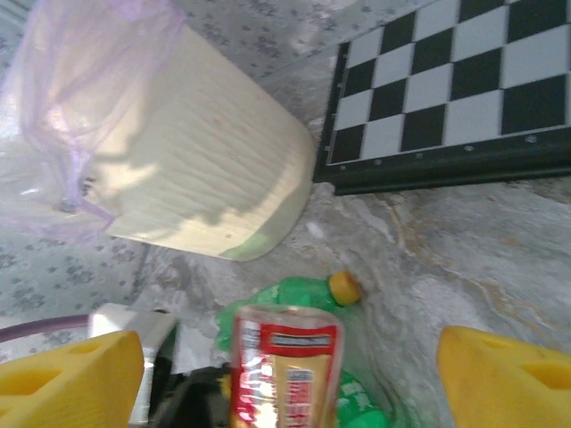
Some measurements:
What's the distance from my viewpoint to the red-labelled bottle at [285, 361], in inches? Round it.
I'd say 7 in.

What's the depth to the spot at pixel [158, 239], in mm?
Somewhere near 372 mm.

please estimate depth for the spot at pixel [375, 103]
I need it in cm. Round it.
The camera is 35 cm from the spot at pixel [375, 103].

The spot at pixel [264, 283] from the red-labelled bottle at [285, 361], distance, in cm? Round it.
Around 27 cm, point to point.

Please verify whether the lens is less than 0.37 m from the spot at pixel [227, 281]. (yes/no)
No

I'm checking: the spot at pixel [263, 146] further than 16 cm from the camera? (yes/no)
Yes

